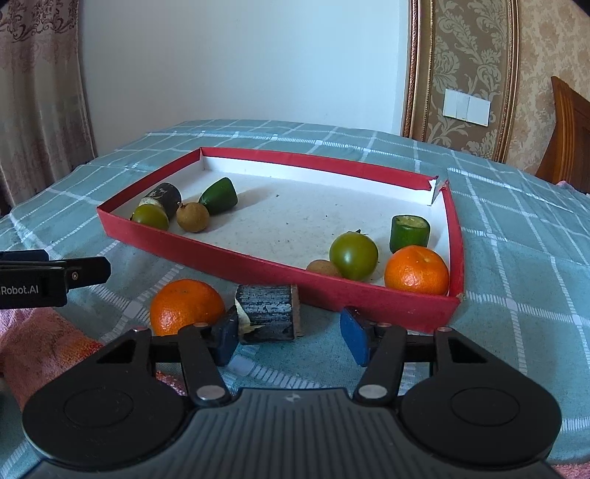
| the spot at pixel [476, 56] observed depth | 55.2 centimeters |
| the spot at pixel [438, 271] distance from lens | 15.7 centimeters |
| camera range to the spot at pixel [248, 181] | 33.2 centimeters |
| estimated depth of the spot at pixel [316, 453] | 3.9 centimeters |
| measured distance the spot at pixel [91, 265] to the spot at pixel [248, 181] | 22.5 centimeters |
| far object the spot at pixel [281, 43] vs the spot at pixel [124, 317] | the spot at pixel [281, 43] |
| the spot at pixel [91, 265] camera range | 14.1 centimeters |
